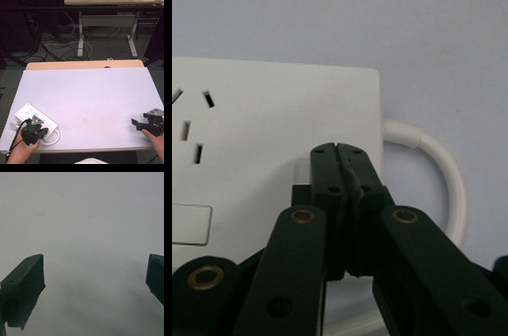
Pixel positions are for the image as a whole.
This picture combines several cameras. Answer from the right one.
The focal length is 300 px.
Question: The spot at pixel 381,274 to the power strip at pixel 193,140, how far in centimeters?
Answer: Roughly 8.4 cm

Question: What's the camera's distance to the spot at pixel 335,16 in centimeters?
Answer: Roughly 16.5 cm

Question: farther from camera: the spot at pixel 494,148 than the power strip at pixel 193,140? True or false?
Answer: True

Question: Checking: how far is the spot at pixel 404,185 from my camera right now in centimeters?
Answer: Roughly 13.9 cm

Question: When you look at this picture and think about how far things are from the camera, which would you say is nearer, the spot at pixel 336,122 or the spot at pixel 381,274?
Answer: The spot at pixel 381,274

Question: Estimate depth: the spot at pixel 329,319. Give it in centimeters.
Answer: Roughly 11.8 cm

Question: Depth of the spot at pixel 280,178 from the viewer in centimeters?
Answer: Roughly 11.1 cm

